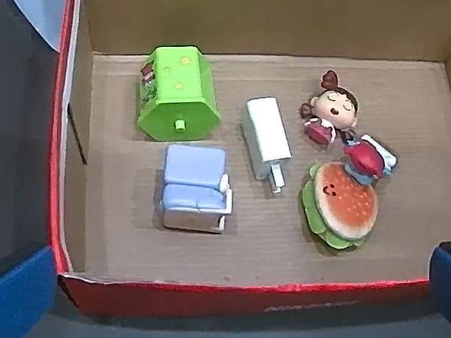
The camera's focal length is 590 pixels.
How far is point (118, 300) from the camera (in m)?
0.307
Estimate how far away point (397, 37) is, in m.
0.456
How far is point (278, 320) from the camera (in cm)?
37.2
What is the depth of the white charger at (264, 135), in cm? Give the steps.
Actual size ~ 6.9 cm
Opposite edges: (254, 97), (281, 193)
Apparent size = sqrt((281 - 254)**2 + (193 - 97)**2) = 100 px
Depth = focal length * actual size / apparent size = 590 * 6.9 / 100 = 40.7 cm
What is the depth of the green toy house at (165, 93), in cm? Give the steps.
Actual size ~ 5.3 cm
Opposite edges: (139, 95), (215, 92)
Apparent size = sqrt((215 - 139)**2 + (95 - 92)**2) = 76 px
Depth = focal length * actual size / apparent size = 590 * 5.3 / 76 = 41.1 cm
